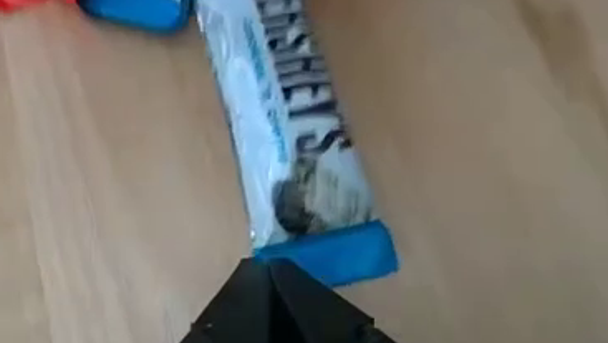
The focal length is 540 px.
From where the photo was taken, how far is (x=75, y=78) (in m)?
0.144

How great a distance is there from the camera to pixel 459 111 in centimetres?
14.6

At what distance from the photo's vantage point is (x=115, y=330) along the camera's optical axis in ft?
0.391

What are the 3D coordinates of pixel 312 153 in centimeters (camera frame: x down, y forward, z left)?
(-0.4, 12.7, -0.1)

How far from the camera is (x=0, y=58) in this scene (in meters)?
0.145

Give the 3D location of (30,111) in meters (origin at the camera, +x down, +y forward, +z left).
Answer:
(-0.017, 0.139, 0.075)

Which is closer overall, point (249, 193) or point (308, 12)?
point (249, 193)

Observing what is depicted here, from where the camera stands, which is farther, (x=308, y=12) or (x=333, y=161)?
(x=308, y=12)

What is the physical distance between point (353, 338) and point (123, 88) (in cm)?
10.2

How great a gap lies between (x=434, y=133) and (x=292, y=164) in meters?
0.040

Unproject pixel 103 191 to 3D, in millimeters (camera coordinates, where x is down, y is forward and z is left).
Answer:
(5, 132, 52)

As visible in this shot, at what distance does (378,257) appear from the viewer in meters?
0.126

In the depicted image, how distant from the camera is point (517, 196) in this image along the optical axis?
13.8 centimetres

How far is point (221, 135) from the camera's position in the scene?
14.0 cm

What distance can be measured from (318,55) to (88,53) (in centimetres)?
6.5

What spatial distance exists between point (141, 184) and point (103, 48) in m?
0.044

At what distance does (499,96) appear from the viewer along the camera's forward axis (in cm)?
14.8

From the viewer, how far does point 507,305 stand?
128 mm

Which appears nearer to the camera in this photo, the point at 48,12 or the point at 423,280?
the point at 423,280

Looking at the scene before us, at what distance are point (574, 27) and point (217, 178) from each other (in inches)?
4.07
